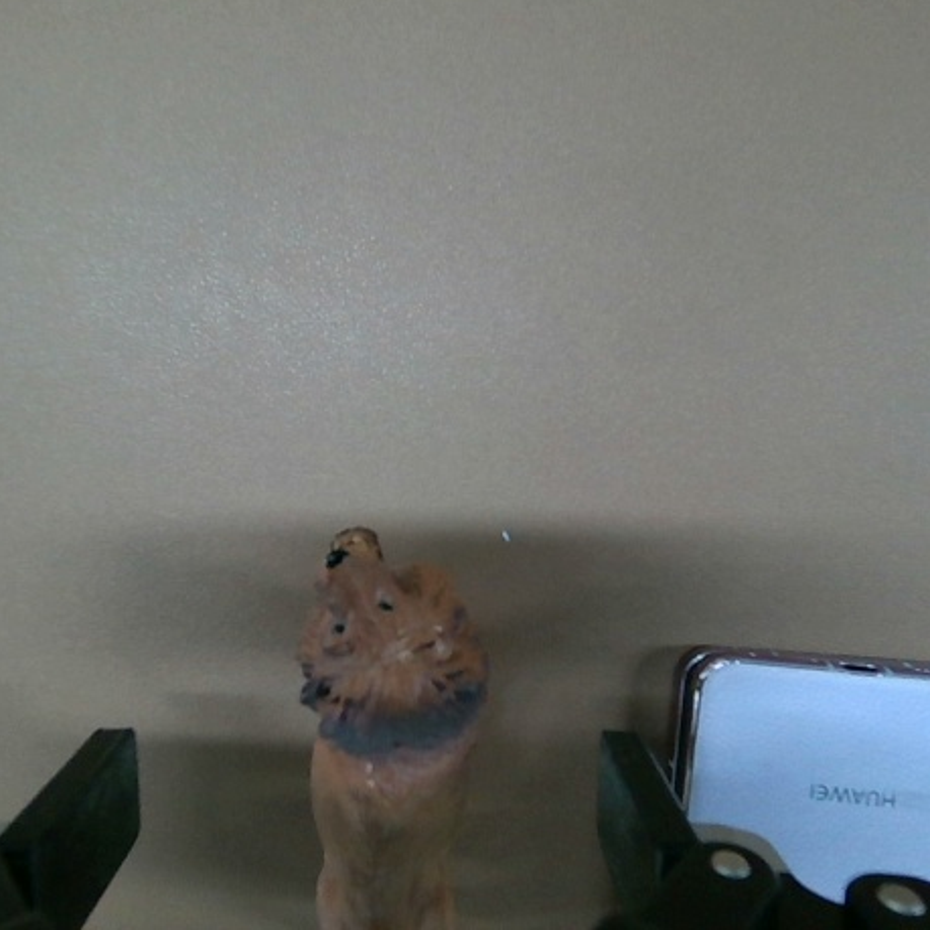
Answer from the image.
Is the lion statue @ (388, 738) at a distance of less than 5 centimeters from the tips of the gripper fingers? (yes/no)
yes

